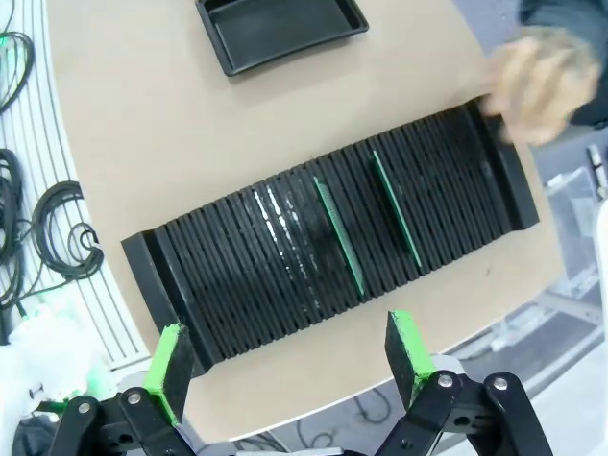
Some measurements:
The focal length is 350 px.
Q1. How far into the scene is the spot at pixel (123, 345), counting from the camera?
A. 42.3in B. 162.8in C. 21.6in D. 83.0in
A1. C. 21.6in

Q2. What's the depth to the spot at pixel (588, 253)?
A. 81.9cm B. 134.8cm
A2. B. 134.8cm

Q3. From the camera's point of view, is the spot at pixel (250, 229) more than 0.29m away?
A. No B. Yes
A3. B. Yes

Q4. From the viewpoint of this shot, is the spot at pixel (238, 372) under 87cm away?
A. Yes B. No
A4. A. Yes

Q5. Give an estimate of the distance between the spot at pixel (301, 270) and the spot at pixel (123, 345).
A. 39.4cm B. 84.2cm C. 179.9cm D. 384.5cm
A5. A. 39.4cm

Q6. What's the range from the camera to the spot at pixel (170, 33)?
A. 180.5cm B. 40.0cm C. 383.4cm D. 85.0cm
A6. B. 40.0cm

